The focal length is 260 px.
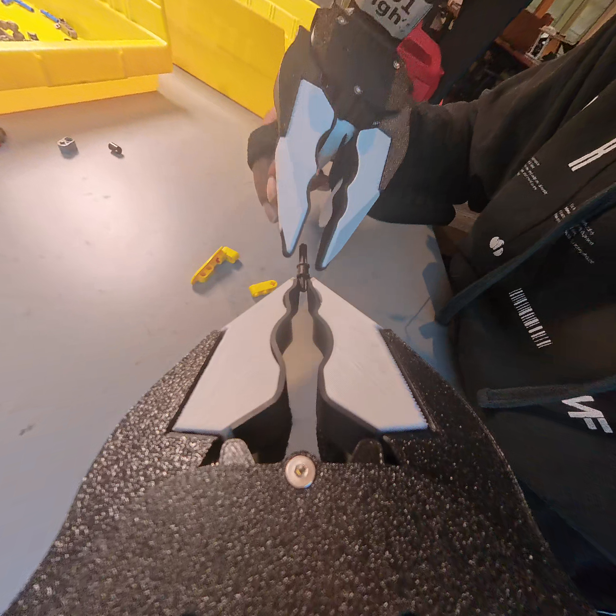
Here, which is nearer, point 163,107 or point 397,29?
point 397,29

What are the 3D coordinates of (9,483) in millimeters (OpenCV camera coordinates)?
(-139, 81, 120)

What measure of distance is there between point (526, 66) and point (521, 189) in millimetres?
3804

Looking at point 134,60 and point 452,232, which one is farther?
point 452,232

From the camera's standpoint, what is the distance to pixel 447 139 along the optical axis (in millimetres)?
310

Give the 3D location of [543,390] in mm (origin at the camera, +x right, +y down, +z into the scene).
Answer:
(147, 52, 161)

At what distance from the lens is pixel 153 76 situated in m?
0.310

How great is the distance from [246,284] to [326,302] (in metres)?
0.123

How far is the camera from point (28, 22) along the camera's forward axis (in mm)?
314

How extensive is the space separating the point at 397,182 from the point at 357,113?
0.187 meters

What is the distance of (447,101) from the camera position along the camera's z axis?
2839 mm

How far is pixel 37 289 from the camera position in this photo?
167 millimetres

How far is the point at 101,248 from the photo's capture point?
0.196 meters

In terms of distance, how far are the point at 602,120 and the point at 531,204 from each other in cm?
6.6

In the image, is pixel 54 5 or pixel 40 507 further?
pixel 54 5

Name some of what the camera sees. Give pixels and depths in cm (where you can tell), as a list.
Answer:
- black connector pin (302,263): 14.9 cm
- short yellow beam (263,287)
- yellow L-shaped beam (213,261): 21.2 cm
- grey table (116,266): 19.2 cm

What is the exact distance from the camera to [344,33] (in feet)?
0.526

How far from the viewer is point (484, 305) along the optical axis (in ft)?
0.758
